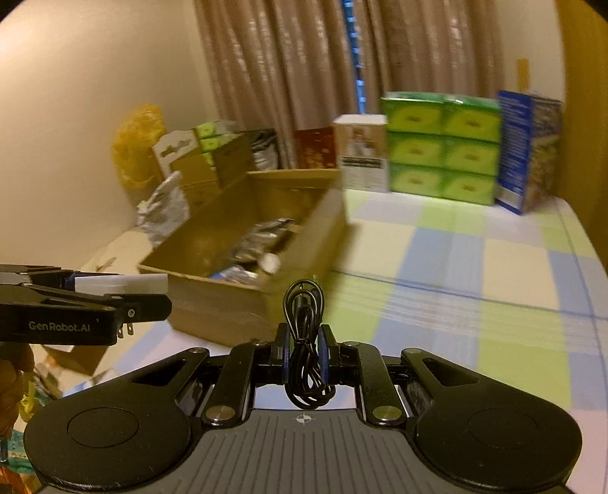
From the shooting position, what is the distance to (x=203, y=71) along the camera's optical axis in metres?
1.640

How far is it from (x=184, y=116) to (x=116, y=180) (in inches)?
27.11

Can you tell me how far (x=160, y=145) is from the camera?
1.298 metres

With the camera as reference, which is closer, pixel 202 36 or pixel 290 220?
pixel 290 220

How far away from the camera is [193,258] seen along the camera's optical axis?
18.08 inches

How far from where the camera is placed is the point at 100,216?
1.339 m

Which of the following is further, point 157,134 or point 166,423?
point 157,134

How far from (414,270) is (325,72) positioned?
143.8cm

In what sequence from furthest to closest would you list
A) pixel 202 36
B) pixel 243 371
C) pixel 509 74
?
pixel 202 36 → pixel 509 74 → pixel 243 371

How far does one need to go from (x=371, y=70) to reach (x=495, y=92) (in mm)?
685

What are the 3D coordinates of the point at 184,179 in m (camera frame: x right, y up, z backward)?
(-0.556, 0.401, -1.232)

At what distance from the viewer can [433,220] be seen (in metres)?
0.555

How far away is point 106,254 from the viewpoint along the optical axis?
1340 mm

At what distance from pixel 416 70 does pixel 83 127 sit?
71.60 inches

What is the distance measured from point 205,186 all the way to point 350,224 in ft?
2.889

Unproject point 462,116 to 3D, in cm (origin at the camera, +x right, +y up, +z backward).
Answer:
(33.8, 31.0, -46.9)

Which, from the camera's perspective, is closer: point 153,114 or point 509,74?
point 509,74

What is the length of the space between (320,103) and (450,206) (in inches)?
50.28

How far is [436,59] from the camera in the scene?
41.42 inches

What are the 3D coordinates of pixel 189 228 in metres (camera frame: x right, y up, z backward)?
(-0.187, 0.059, -0.445)

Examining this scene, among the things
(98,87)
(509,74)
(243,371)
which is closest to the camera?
(243,371)

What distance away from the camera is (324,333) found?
0.119m

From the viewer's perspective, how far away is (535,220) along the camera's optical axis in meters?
0.490
